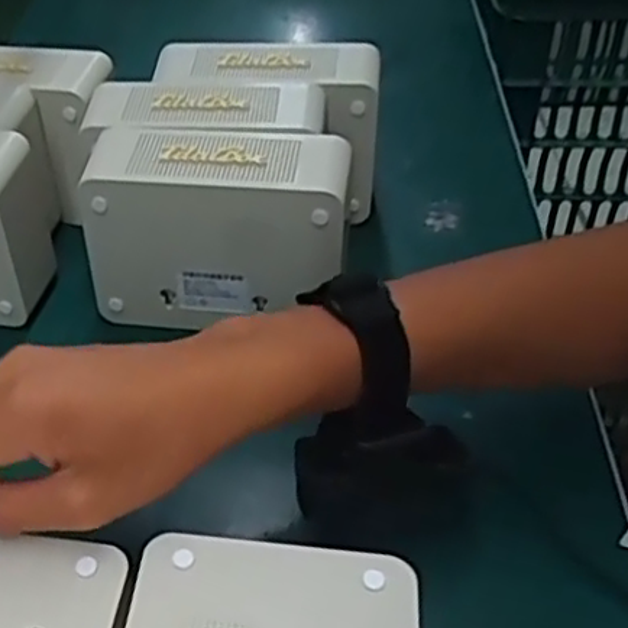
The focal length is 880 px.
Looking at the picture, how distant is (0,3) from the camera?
159.5cm

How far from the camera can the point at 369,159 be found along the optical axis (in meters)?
0.560

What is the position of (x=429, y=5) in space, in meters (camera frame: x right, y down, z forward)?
(0.119, -0.328, 0.964)

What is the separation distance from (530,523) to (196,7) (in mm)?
763

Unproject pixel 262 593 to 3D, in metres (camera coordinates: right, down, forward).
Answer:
(-0.019, 0.103, 0.323)

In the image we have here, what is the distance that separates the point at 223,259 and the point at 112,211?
0.064 m

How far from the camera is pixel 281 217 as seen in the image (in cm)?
44.5

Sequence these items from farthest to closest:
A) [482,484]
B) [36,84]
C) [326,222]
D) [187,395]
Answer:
1. [36,84]
2. [326,222]
3. [482,484]
4. [187,395]

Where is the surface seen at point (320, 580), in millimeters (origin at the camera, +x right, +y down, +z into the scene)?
(2, 98, 329)

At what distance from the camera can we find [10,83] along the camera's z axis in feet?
1.685

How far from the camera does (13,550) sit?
1.079 feet

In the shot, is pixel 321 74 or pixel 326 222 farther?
pixel 321 74

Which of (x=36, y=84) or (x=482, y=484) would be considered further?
(x=36, y=84)

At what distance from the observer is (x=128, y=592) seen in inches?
12.70

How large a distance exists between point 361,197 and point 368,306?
0.215 metres

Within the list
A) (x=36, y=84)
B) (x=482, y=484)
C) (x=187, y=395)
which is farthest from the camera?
(x=36, y=84)

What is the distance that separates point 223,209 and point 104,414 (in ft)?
0.544

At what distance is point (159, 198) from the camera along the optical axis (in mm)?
446

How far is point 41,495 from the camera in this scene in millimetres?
318

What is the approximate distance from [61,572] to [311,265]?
211 millimetres

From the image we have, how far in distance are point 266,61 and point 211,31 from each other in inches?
20.21

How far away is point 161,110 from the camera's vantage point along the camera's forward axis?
48.9 centimetres

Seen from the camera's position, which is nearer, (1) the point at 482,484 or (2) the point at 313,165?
(1) the point at 482,484
